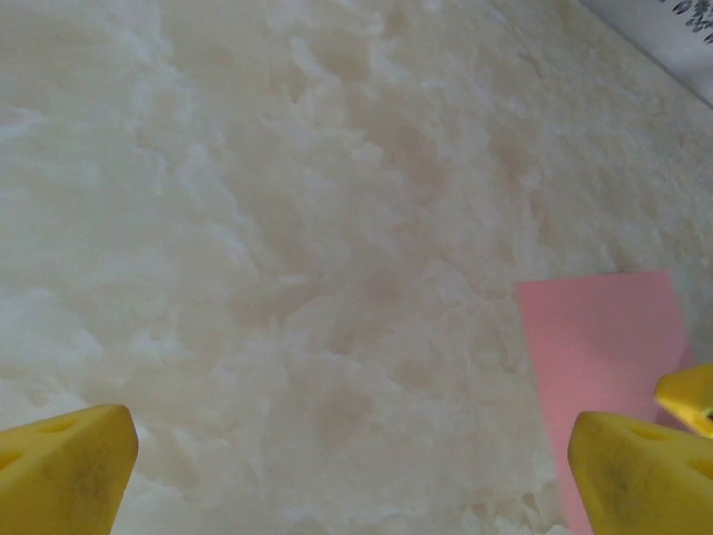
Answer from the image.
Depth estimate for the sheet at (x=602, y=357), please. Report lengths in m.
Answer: 0.297 m
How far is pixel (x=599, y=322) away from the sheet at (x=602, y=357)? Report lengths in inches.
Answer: 1.0 in
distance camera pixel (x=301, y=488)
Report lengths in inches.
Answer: 7.0 in
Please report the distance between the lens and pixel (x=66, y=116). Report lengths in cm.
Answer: 16.9 cm
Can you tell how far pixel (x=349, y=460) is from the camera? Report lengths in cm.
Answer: 19.2 cm
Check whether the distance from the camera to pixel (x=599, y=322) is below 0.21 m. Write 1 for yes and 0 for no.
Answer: 0
